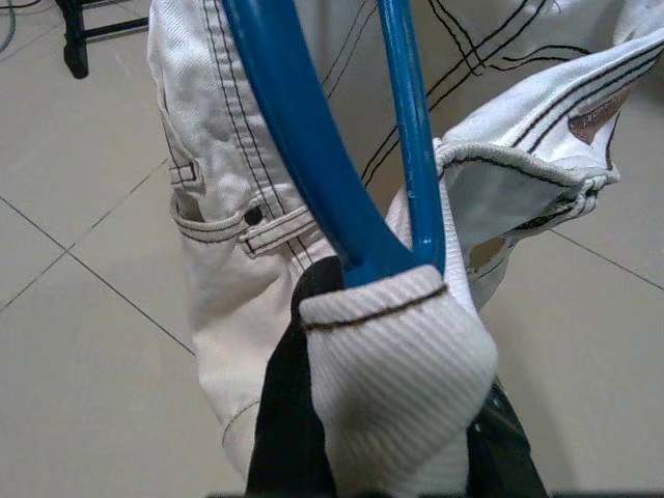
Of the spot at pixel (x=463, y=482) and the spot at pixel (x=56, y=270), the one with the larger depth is the spot at pixel (x=56, y=270).
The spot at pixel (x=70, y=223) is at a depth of 32.0 inches.
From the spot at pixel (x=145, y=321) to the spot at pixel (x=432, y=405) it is 30.2 inches.
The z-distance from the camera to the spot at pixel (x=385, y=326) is 2.5 inches.
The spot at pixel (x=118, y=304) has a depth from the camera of 29.5 inches.
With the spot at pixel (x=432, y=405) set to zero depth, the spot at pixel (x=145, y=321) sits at 26.6 inches.
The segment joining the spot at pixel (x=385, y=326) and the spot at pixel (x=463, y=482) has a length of 1.2 inches.
